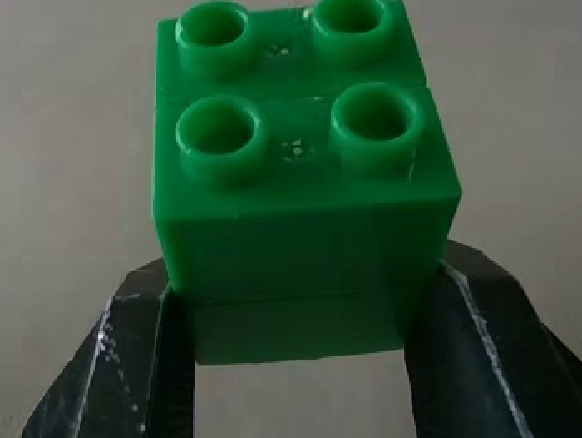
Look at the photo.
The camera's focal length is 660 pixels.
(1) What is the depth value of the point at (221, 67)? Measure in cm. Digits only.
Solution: 8.3
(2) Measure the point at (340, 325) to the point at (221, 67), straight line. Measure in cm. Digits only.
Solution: 3.7
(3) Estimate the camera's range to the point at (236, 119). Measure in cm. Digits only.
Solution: 7.7
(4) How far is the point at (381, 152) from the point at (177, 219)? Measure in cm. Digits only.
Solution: 2.3
